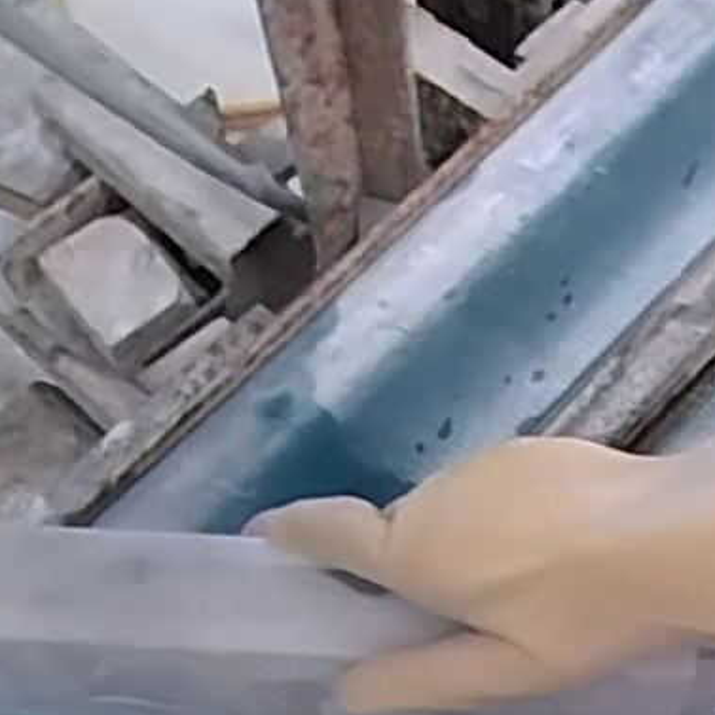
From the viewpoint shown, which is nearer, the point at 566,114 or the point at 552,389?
the point at 552,389

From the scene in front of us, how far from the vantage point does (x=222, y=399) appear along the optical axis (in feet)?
1.785

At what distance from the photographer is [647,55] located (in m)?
0.619

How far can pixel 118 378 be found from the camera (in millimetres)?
865

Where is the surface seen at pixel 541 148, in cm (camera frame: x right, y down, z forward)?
(8.9, -9.9, 59.6)

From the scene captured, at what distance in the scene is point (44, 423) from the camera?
1025mm

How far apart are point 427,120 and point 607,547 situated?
1.395ft

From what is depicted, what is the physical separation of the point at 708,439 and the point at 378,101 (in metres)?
0.265

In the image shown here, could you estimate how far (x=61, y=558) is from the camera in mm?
405

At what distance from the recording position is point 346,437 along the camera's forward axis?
529 mm

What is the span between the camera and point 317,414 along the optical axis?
0.538 metres

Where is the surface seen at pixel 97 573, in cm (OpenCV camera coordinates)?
(-8.5, 7.1, 40.0)

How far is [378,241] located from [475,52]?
159 millimetres

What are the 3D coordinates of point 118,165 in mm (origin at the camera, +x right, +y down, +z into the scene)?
(-159, -126, 850)

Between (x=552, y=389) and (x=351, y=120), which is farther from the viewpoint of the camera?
(x=351, y=120)

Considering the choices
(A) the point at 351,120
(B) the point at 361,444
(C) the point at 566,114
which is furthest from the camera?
(A) the point at 351,120

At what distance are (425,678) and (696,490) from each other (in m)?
0.099

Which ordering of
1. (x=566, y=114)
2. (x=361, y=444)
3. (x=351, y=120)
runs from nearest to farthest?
1. (x=361, y=444)
2. (x=566, y=114)
3. (x=351, y=120)

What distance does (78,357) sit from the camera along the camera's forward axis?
87.9cm

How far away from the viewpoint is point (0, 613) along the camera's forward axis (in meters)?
0.397

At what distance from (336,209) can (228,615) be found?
38.0cm

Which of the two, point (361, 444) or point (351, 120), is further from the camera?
point (351, 120)

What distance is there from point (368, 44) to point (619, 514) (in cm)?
36.2
